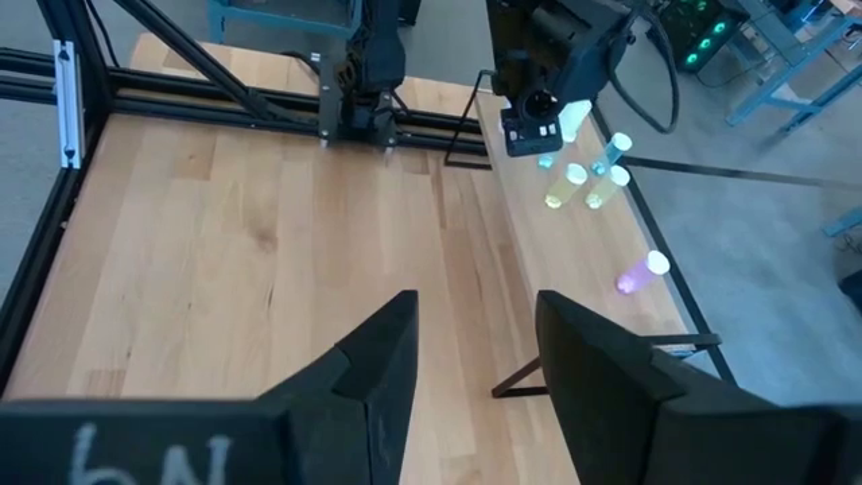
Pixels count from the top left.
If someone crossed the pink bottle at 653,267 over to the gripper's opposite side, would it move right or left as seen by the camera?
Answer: left
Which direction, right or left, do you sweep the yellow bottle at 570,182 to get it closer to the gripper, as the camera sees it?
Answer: left
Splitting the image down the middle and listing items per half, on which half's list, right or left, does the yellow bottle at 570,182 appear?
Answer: right
